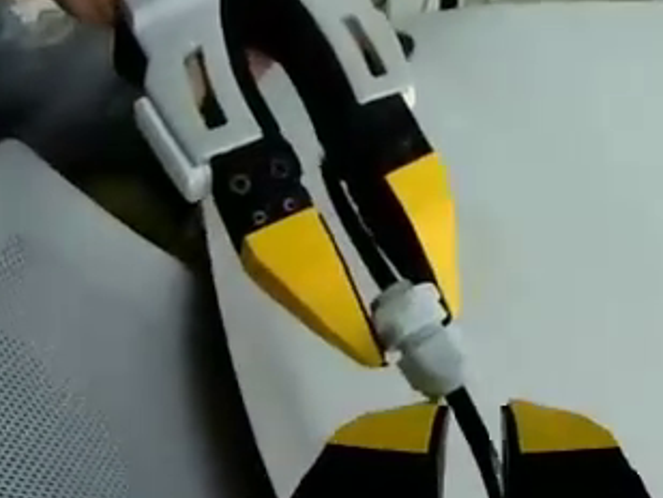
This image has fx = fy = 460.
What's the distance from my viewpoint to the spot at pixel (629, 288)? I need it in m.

It's 0.282m away.

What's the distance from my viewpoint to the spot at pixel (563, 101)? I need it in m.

It's 0.420m away.

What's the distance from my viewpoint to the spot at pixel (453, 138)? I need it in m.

It's 0.393m away.

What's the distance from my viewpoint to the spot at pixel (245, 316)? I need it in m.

It's 0.305m away.

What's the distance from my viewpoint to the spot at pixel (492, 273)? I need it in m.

It's 0.306m away.

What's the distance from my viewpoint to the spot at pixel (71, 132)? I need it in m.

It's 0.608m away.

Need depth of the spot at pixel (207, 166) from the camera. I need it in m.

It's about 0.117m away.

